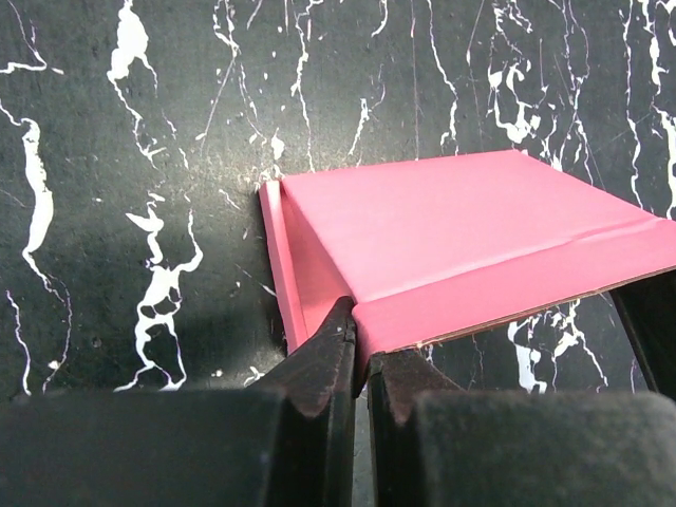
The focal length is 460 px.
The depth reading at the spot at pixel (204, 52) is 19.2 cm.
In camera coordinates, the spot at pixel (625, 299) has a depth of 16.4 cm.
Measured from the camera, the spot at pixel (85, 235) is 18.2 cm away.
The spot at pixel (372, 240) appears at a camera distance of 14.8 cm.
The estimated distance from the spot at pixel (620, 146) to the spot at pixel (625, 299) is 15.0 cm.
